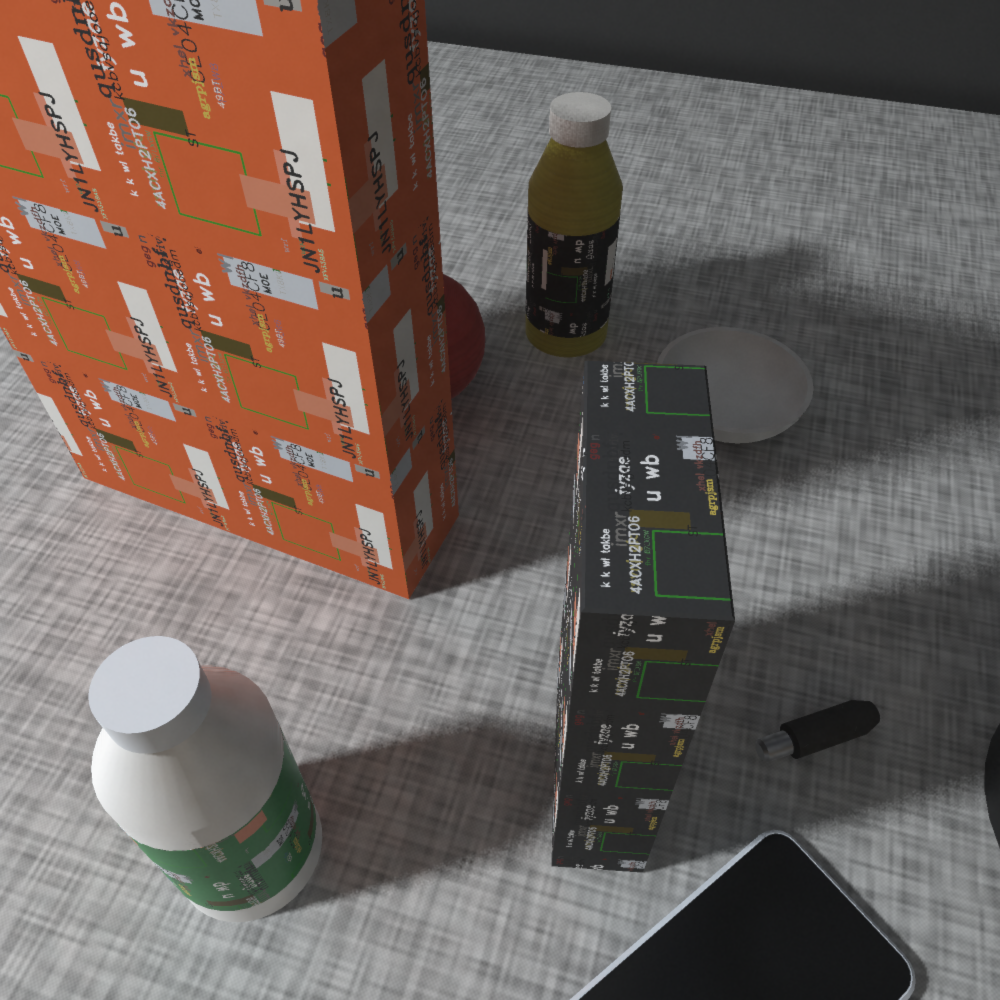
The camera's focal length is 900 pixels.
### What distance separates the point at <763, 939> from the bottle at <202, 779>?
about 205 millimetres

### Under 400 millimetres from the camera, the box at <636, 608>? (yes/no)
yes

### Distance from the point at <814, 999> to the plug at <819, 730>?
about 99 millimetres

